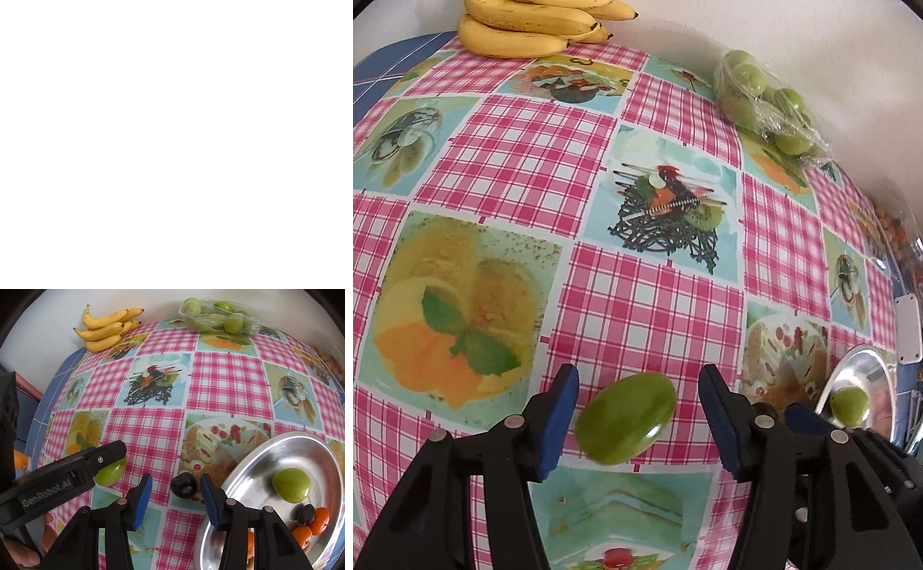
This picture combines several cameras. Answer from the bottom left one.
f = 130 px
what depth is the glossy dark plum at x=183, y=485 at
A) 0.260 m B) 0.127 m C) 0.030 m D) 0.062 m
B
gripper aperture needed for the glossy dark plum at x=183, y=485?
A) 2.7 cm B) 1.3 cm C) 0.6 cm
A
